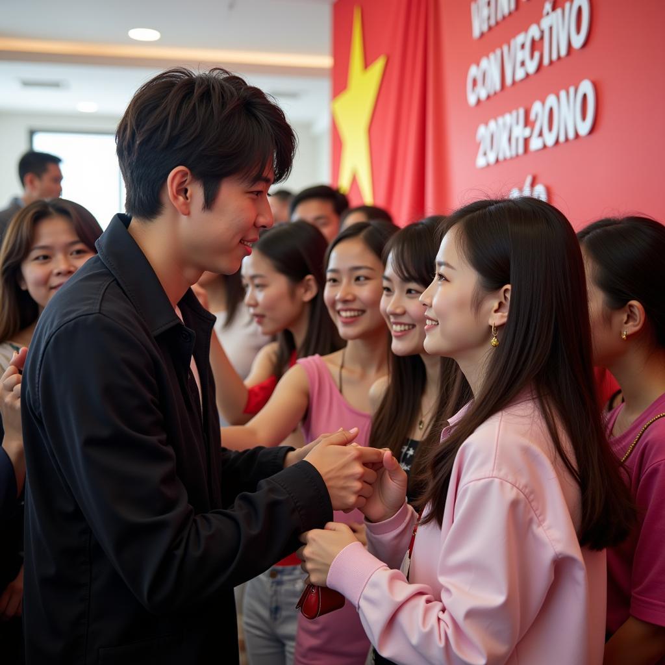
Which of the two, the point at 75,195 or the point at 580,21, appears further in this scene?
the point at 75,195

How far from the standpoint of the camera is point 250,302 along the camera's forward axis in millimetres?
2539

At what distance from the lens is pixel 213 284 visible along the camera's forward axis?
316cm

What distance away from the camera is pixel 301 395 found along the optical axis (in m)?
2.02

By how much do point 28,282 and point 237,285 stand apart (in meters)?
1.10

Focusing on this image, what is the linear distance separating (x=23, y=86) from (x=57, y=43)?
2.13 metres

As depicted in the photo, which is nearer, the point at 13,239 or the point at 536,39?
the point at 13,239

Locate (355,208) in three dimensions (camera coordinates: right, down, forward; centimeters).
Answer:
(11, -57, 333)

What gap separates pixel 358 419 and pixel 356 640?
0.56 metres

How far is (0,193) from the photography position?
34.4 ft

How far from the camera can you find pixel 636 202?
6.94 ft

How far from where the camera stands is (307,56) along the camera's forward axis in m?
7.38

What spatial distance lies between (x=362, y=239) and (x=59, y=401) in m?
1.27

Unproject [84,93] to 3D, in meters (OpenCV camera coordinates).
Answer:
(-3.09, -2.98, 9.03)

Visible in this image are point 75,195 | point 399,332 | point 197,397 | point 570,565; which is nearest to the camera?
point 570,565

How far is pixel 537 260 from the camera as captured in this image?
3.73ft

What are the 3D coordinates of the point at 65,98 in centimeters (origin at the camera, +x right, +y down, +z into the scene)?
(-346, -303, 937)

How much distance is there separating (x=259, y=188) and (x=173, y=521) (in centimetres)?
58

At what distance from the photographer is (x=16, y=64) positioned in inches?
290

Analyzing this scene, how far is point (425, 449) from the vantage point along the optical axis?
155cm

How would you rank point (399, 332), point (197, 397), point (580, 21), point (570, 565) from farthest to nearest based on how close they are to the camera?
1. point (580, 21)
2. point (399, 332)
3. point (197, 397)
4. point (570, 565)

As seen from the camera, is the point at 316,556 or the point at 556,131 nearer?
the point at 316,556

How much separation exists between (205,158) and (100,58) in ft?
21.8
